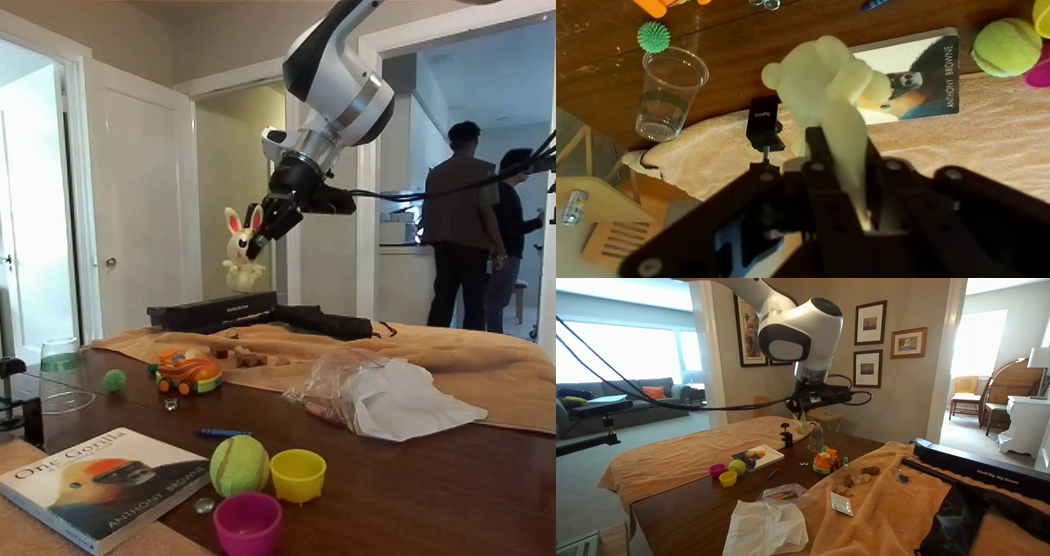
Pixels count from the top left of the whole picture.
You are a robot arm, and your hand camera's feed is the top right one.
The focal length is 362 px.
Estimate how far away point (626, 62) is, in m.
0.53
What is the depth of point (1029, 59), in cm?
36.5
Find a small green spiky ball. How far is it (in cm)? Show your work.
Location: (653, 36)
Edges: (646, 22), (660, 51)
Apparent size = sqrt((660 - 646)^2 + (51 - 22)^2) = 32 px
Physical size: about 3.8 cm
Depth = focal length * physical size / apparent size = 362 * 3.8 / 32 = 43.0 cm
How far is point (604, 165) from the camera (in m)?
1.84
